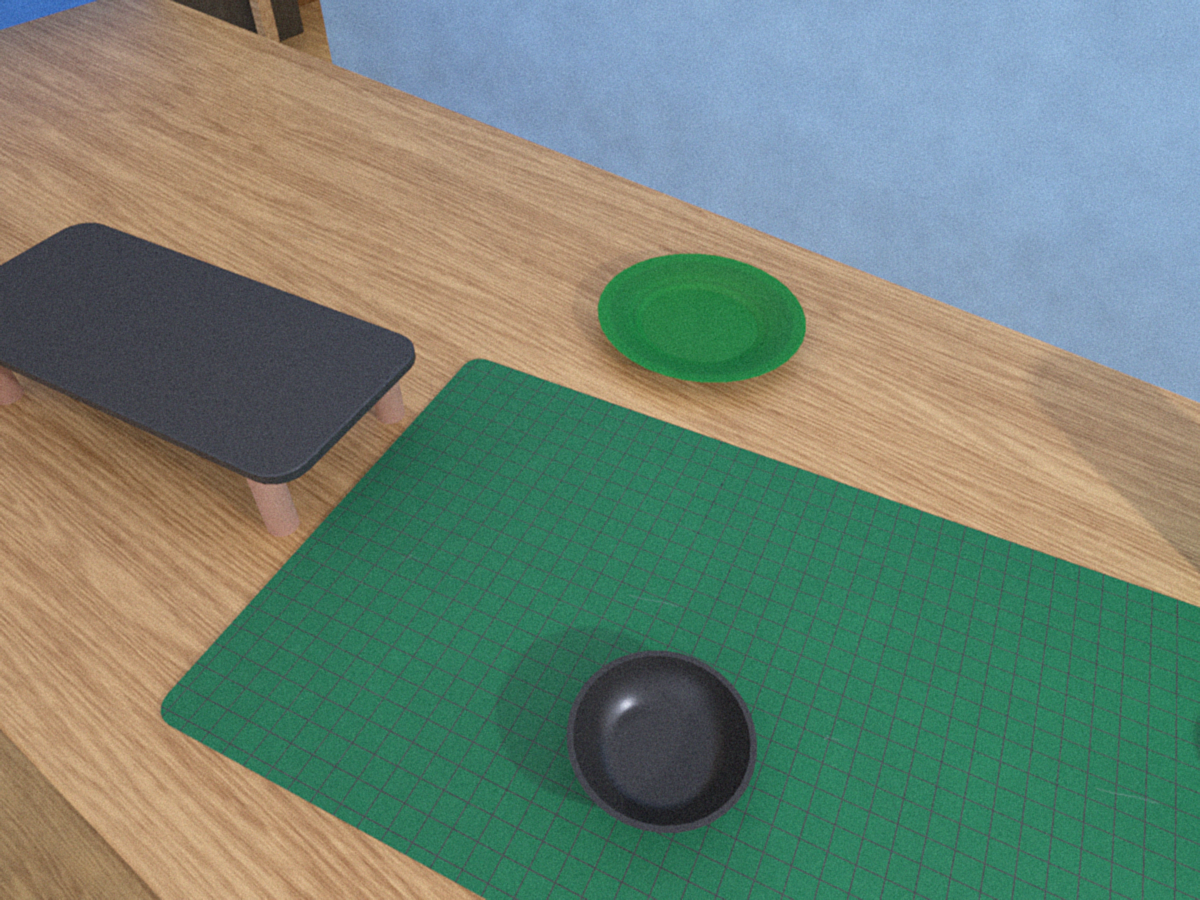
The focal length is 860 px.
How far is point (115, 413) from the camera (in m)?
0.474
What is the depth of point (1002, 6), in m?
0.778
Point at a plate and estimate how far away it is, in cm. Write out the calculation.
Pixel: (701, 318)
Endpoints: (598, 305), (805, 331)
Size in pixels = sqrt((805 - 598)**2 + (331 - 305)**2) = 209 px
True size ~ 15.1 cm
Depth = focal length * true size / size in pixels = 860 * 15.1 / 209 = 62.1 cm
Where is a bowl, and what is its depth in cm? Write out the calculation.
Pixel: (661, 741)
Endpoints: (567, 741), (756, 741)
Size in pixels = 756 - 567 = 189 px
True size ~ 8.6 cm
Depth = focal length * true size / size in pixels = 860 * 8.6 / 189 = 39.1 cm
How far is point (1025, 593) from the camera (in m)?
0.480
